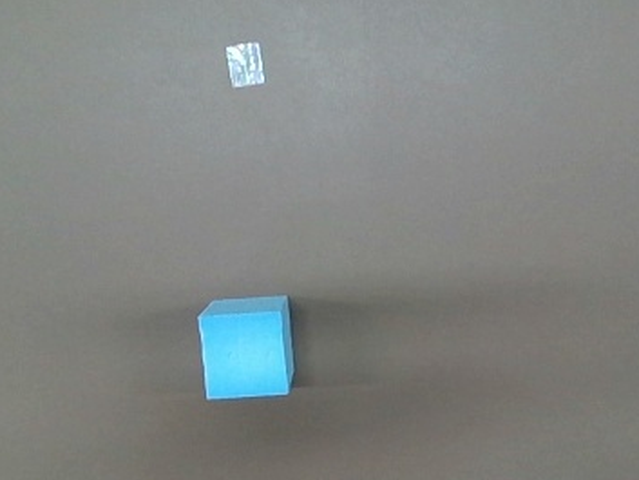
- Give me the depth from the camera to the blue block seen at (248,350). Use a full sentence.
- The z-distance from the camera to the blue block seen at (248,350) is 47.6 centimetres.
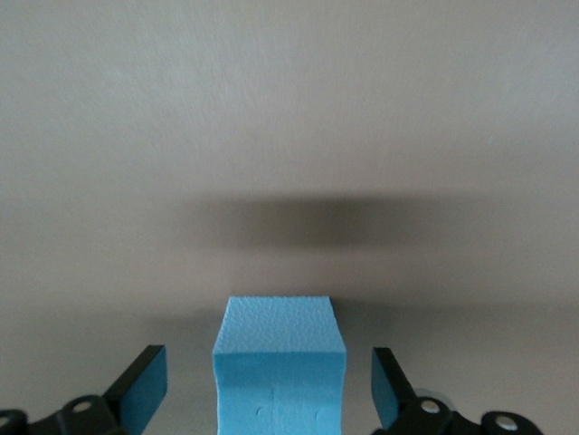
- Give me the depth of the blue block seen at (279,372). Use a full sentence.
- The z-distance from the camera to the blue block seen at (279,372) is 15.0 centimetres.
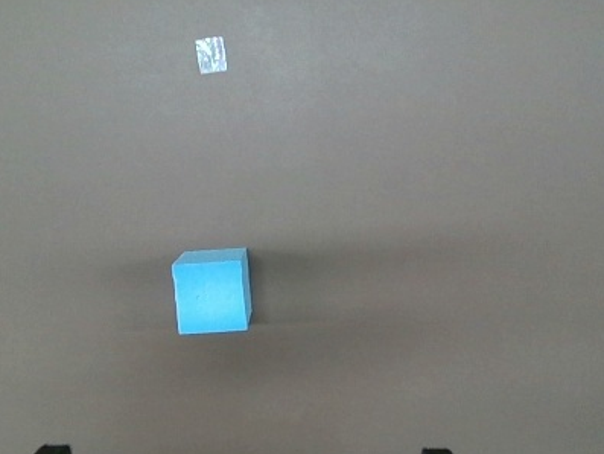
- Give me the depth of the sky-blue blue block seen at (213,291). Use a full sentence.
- The z-distance from the camera to the sky-blue blue block seen at (213,291) is 47.9 centimetres.
